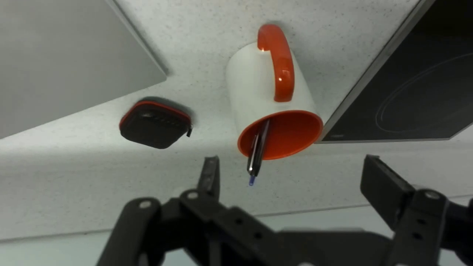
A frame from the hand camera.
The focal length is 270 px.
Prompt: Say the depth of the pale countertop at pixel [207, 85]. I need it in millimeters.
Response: About 322 millimeters.

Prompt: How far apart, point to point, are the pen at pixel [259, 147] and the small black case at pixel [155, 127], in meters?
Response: About 0.134 meters.

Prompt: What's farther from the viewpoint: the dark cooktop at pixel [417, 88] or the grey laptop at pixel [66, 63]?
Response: The dark cooktop.

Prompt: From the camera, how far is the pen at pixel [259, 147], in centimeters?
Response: About 27.2 centimeters.

